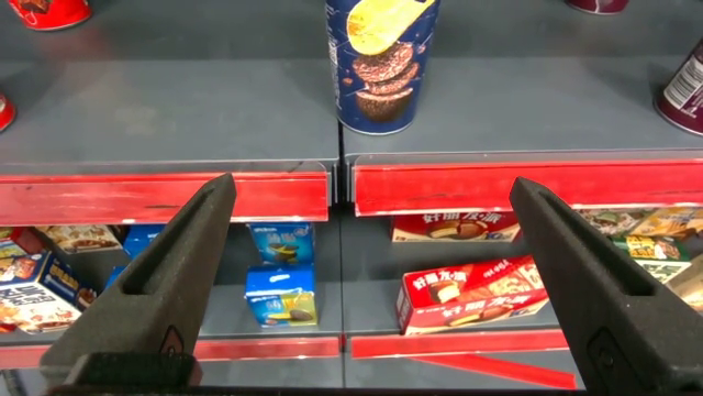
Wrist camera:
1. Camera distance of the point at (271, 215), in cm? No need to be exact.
27 cm
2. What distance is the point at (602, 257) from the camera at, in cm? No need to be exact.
9 cm
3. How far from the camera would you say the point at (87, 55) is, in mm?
343 mm
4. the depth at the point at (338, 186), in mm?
272 mm
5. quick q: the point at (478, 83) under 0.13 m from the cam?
Nope
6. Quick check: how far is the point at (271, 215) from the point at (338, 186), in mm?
55 mm
